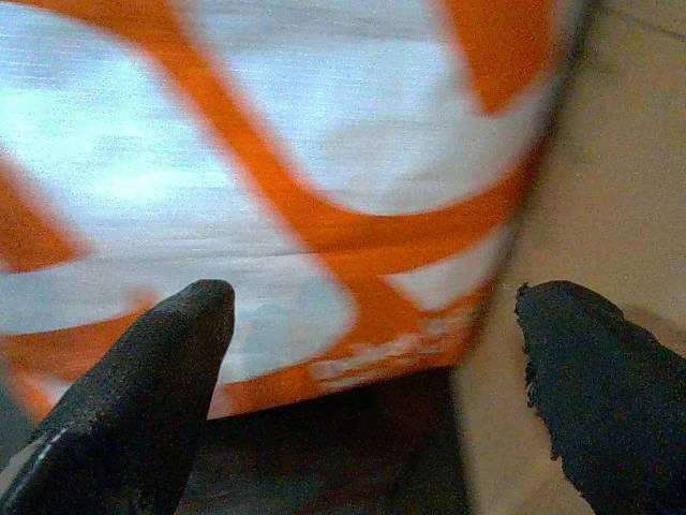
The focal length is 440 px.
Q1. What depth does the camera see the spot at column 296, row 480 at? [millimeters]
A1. about 237 mm

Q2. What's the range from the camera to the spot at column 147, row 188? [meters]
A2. about 0.15 m

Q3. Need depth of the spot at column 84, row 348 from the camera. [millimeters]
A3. about 193 mm

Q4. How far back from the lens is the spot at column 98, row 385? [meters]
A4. about 0.06 m

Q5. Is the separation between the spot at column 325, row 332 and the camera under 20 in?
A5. yes

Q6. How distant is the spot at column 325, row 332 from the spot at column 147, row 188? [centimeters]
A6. about 10 cm

